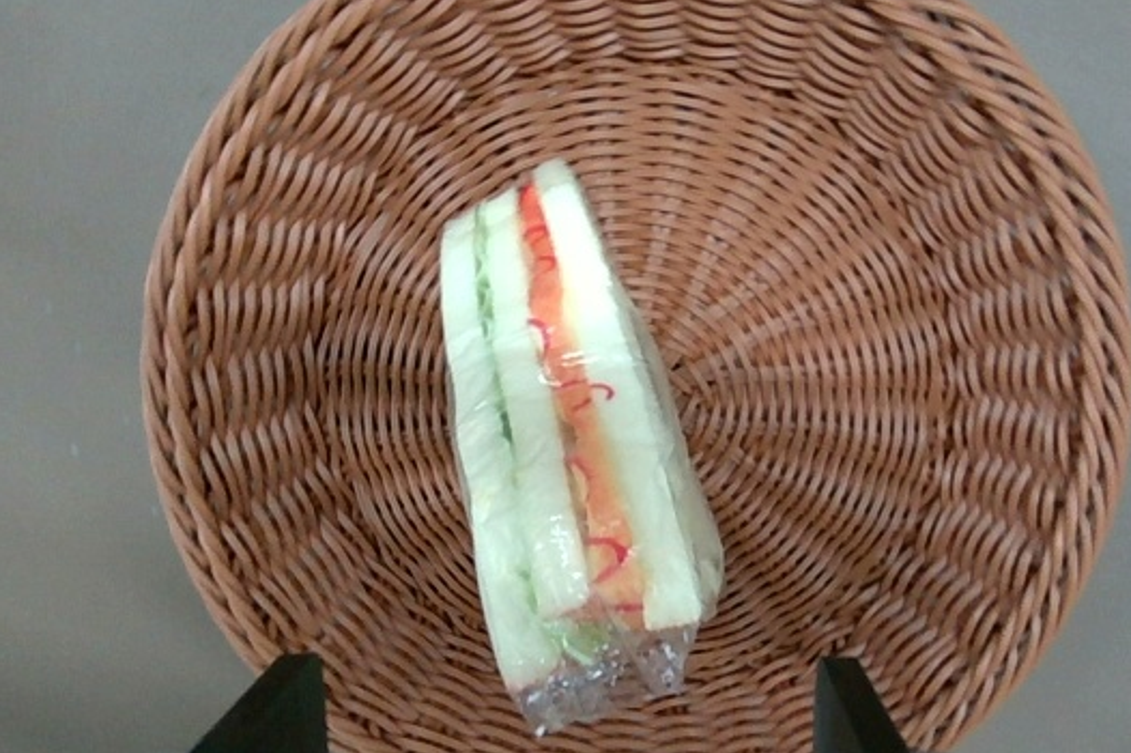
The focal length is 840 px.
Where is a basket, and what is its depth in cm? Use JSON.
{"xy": [914, 308], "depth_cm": 27.8}
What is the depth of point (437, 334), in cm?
28.2
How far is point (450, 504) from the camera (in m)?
0.294
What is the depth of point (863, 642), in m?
0.290
